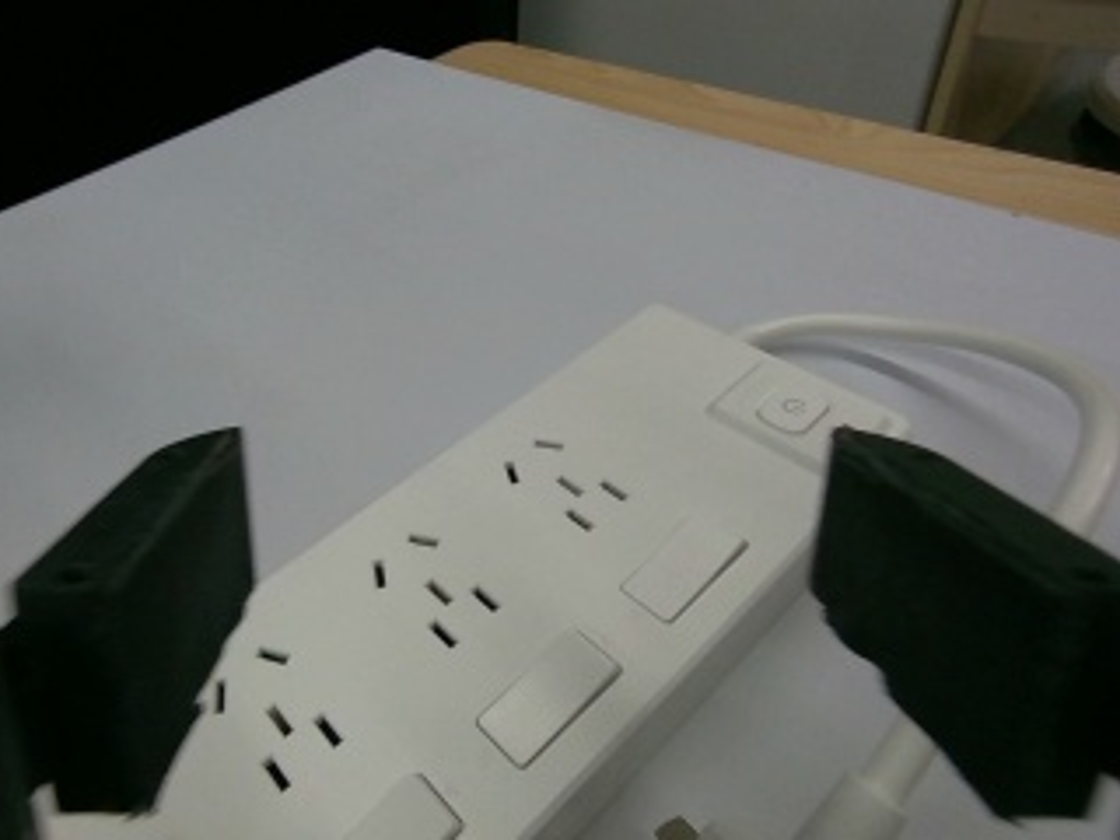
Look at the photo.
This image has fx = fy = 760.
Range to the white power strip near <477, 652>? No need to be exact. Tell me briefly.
Along the camera's viewing axis, the white power strip near <477, 652> is 6 inches out.
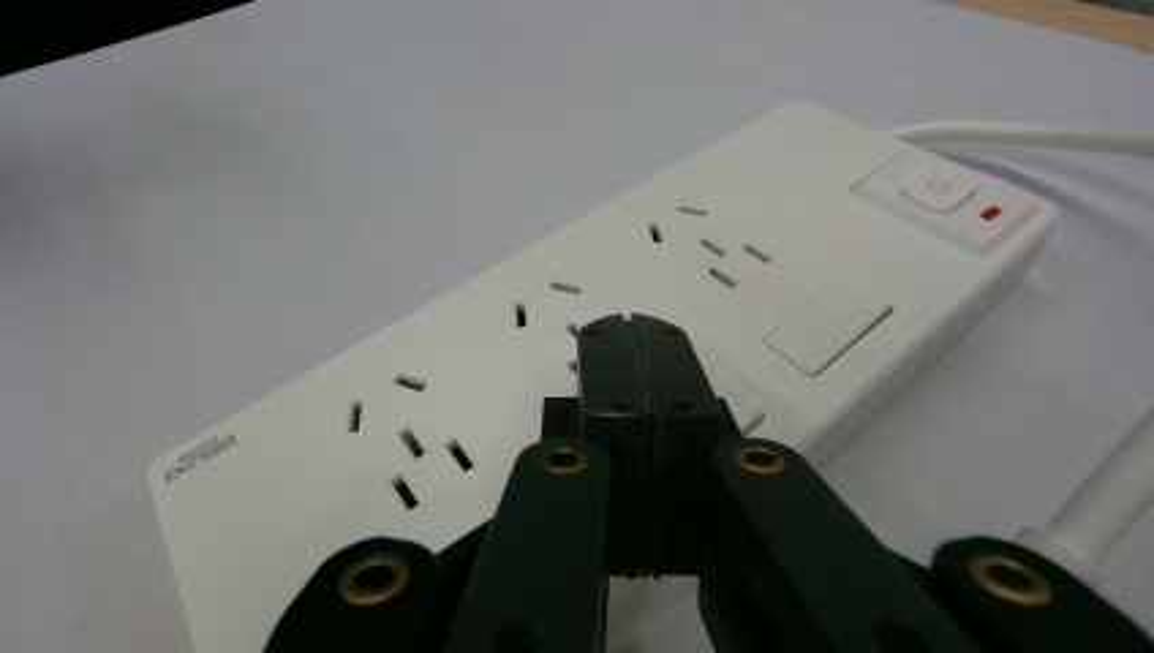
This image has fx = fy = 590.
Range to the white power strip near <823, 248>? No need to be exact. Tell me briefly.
Along the camera's viewing axis, the white power strip near <823, 248> is 6 inches out.
